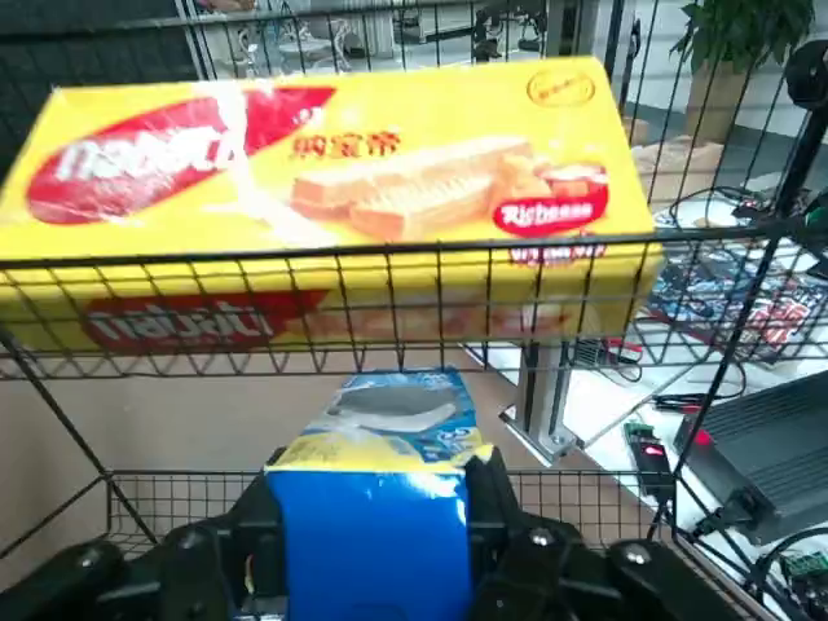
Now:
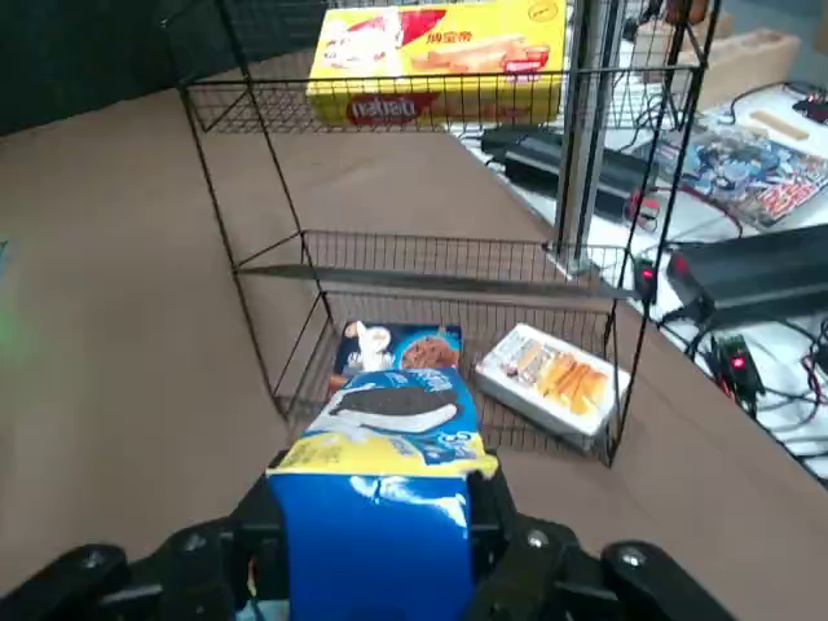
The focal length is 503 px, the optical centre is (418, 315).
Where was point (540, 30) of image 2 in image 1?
[563, 125]
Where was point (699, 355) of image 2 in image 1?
[767, 593]
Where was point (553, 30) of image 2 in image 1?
[595, 123]
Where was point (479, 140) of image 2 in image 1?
hidden
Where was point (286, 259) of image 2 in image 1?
[123, 465]
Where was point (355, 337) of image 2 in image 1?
out of view
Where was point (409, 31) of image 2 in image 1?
[249, 133]
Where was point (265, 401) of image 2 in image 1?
out of view
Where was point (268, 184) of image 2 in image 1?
hidden
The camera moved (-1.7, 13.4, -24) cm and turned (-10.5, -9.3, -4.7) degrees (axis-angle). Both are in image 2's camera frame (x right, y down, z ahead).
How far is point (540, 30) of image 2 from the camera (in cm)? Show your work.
Match in image 1: (563, 125)
Lens distortion: small
With the camera's turn undone = (563, 125) rotated by (10.5, 9.3, 4.7) degrees = (698, 11)
Parallax in x = 698 - 540 = 158 px
Pixels from centre = 698 - 418 = 280 px
Depth = (focal length × move right - pixels from centre × move ahead) / parallax = (503 × (-1.7) - 280 × (-24)) / 158 = (-855.1 - (-6720)) / 158 = 5864.9 / 158 = 37.1 cm
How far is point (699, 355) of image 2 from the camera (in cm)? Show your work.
Match in image 1: (767, 593)
Lens distortion: small
With the camera's turn undone = (767, 593) rotated by (10.5, 9.3, 4.7) degrees = (841, 540)
Parallax in y = 540 - 355 = 185 px
Pixels from centre = 540 - 315 = 225 px
Depth = (focal length × move down - pixels from centre × move ahead) / parallax = (503 × 13.4 - 225 × (-24)) / 185 = (6740.2 - (-5400)) / 185 = 12140.2 / 185 = 65.6 cm
